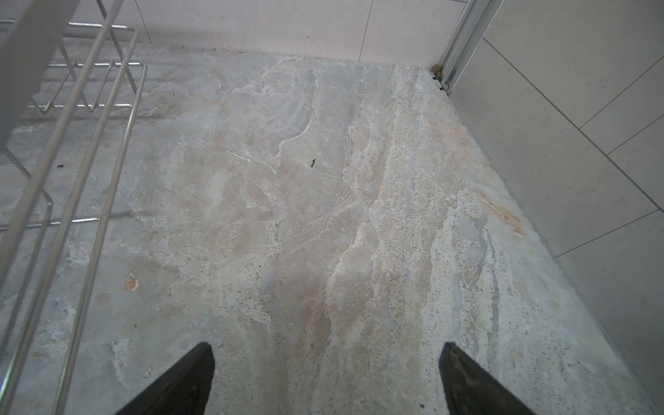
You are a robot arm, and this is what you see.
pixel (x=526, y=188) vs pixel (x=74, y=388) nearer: Pixel (x=74, y=388).
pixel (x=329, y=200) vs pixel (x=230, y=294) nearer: Pixel (x=230, y=294).
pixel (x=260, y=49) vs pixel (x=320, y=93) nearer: Pixel (x=320, y=93).
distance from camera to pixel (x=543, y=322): 177 millimetres.
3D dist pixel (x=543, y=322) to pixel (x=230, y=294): 233 millimetres.
